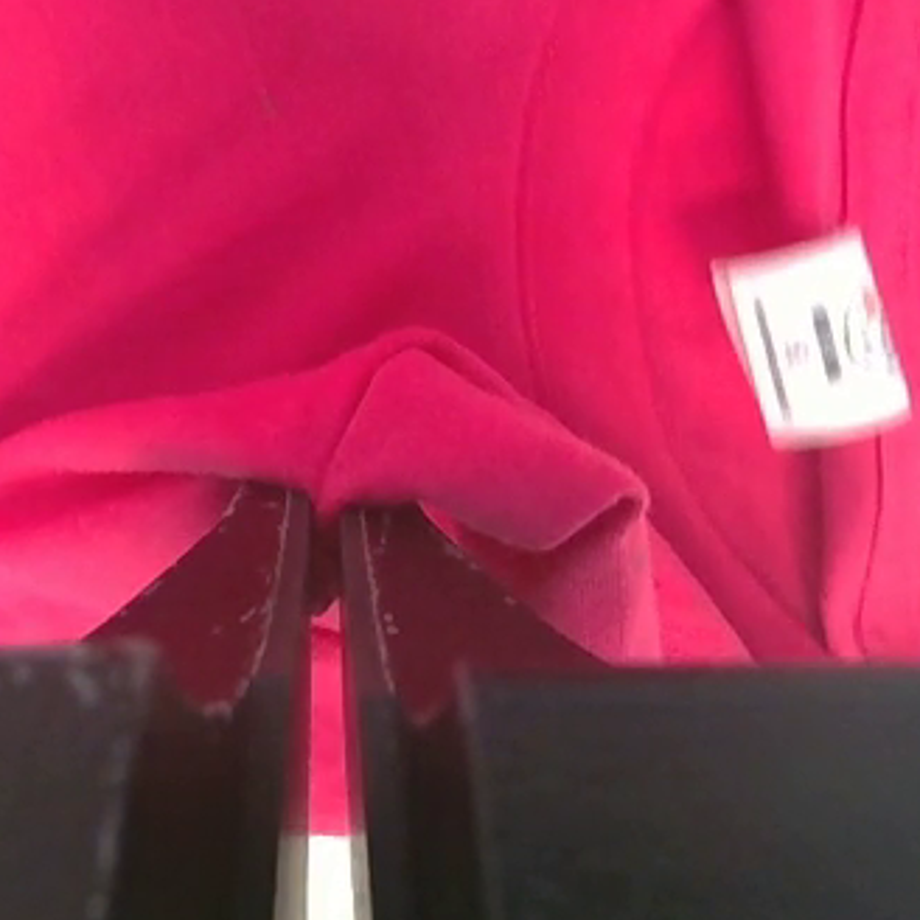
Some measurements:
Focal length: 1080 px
Question: If the pink t-shirt at <63, 141> were shoved to the right across the picture, would it head toward the edge or the middle?
Answer: the middle

Question: Pulling the pink t-shirt at <63, 141> toward the side edge of the photo it's farthest from: right or left?
Answer: right

